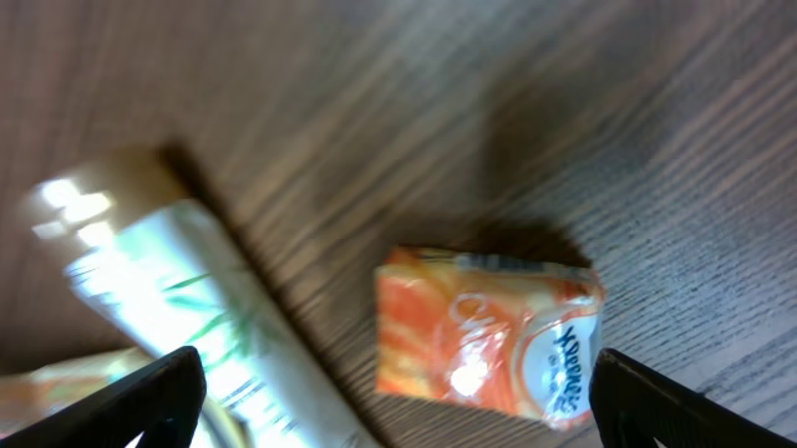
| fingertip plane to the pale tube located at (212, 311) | 1.9 in. |
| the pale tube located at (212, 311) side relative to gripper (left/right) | Left. |
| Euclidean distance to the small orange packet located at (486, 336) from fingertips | 1.9 in. |
